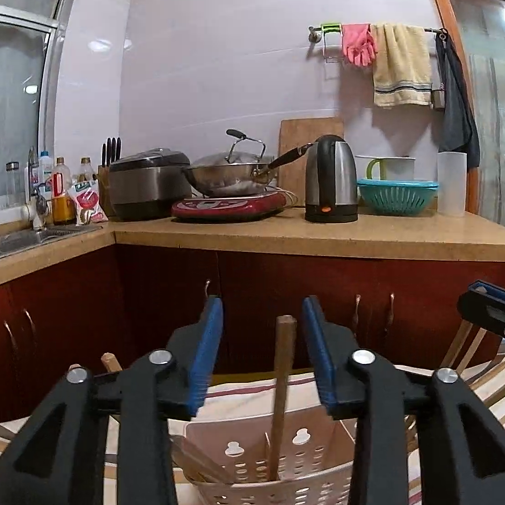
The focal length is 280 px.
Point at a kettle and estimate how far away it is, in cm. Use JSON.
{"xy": [331, 179], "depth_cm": 68.6}
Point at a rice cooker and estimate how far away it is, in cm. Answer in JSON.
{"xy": [149, 187], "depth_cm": 87.5}
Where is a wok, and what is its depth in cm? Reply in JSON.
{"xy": [230, 175], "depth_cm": 82.5}
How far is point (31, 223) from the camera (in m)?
0.86
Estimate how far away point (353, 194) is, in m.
0.73
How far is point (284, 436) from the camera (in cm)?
19.1
